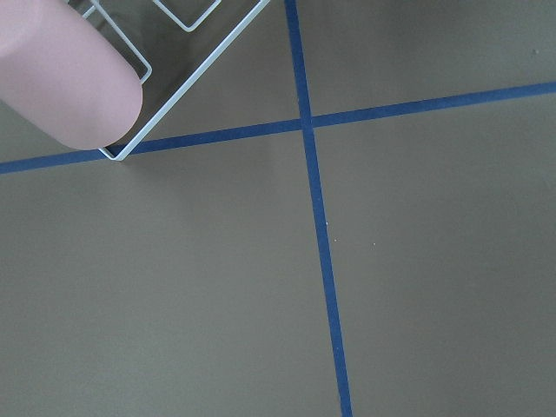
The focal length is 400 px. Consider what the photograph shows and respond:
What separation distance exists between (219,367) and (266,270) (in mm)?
100

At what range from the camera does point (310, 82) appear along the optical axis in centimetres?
35.3

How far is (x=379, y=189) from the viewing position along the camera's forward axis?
35.7 centimetres

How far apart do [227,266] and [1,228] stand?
208mm

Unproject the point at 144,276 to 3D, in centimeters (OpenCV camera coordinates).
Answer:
(-12.1, 5.9, 36.5)

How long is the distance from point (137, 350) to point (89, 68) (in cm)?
25.0

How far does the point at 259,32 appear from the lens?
1.151 ft

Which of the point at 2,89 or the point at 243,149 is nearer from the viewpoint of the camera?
the point at 2,89

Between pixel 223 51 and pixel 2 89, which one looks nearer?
pixel 2 89

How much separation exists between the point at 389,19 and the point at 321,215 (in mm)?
179

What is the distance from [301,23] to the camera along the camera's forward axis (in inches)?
13.77

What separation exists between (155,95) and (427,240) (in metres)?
0.272

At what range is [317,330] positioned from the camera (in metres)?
0.366

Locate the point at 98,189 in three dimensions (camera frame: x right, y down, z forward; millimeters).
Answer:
(-161, -19, 361)

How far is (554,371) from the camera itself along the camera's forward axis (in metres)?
0.365

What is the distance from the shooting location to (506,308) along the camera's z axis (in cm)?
36.2

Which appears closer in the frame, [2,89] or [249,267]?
[2,89]

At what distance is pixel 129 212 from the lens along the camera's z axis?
0.362 metres

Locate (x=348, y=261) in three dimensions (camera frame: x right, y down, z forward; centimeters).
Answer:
(6.3, 4.6, 36.2)

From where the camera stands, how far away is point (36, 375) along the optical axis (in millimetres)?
373

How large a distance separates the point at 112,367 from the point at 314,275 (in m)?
0.204
